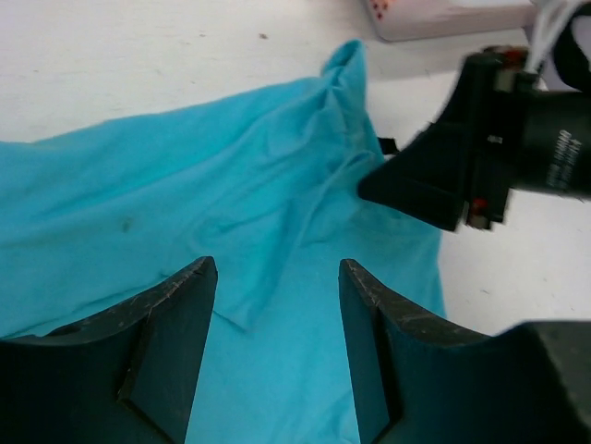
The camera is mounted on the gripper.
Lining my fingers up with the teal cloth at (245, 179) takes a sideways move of 30mm to the left.
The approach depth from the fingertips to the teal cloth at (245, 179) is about 125mm.
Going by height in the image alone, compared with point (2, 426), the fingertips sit higher.
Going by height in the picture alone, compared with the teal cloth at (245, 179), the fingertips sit lower.
